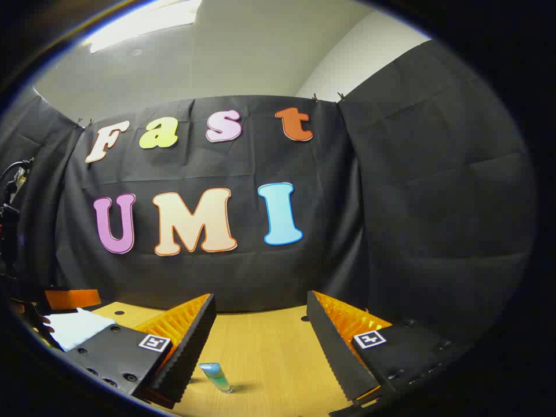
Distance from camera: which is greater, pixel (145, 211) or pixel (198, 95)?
Pixel (198, 95) is the farther one.

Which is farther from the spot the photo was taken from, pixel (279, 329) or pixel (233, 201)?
The more distant is pixel (233, 201).

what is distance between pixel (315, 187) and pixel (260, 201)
The distance is about 29.1 cm.

